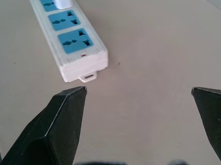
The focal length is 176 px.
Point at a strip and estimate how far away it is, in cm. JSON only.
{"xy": [67, 31], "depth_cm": 21.2}
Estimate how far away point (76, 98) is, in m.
0.087
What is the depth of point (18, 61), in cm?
22.4
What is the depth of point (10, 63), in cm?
22.1
